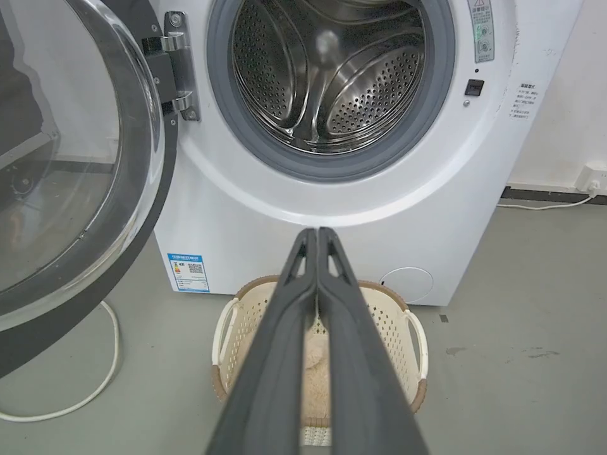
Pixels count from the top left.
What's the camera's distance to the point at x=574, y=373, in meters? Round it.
0.57 meters.
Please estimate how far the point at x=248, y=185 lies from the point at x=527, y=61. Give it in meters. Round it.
0.45 meters.
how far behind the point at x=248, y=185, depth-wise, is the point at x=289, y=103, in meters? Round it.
0.26 meters.
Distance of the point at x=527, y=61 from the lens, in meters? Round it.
0.37 meters.
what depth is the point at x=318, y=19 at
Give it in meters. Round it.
0.69 meters.
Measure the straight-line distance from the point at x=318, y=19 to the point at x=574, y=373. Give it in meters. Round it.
0.93 meters.
